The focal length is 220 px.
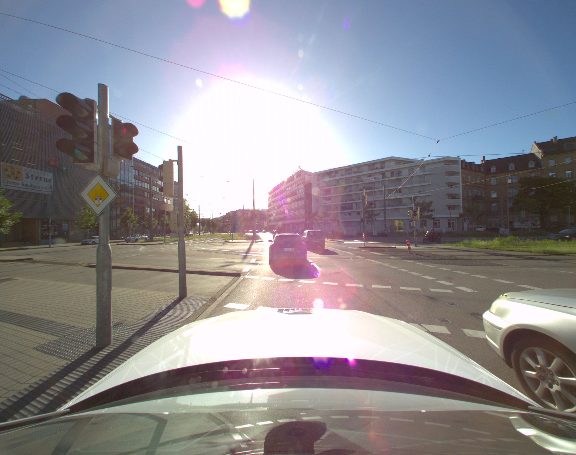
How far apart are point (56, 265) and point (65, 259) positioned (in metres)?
3.45

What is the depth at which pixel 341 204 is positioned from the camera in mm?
70480

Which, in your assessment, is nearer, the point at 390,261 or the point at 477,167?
the point at 390,261

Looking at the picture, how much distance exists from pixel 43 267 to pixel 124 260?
3.49 m

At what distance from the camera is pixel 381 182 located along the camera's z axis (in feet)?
207

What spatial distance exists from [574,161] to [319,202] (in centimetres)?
6247

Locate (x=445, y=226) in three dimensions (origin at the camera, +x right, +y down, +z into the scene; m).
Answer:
(38.29, 0.07, 53.96)

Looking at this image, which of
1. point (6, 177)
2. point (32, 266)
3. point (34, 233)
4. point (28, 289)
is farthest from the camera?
point (34, 233)

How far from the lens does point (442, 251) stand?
14594mm

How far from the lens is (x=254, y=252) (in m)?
16.9

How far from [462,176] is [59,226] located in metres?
89.1

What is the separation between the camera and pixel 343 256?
42.5ft

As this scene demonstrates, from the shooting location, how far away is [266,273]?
7.93 metres

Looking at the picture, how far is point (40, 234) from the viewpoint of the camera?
126ft

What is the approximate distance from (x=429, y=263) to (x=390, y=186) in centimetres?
5813

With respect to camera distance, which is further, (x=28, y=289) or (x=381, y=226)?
(x=381, y=226)

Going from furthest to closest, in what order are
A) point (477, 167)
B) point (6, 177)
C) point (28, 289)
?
1. point (477, 167)
2. point (6, 177)
3. point (28, 289)

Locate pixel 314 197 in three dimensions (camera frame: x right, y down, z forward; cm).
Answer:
(784, -1007, 7695)

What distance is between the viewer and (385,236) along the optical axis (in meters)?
37.8

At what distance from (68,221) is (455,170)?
87.0m

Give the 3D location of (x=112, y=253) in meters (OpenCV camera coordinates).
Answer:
(-15.97, 2.38, 19.13)

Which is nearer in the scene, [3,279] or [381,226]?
[3,279]

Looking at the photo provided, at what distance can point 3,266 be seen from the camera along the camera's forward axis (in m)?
12.4
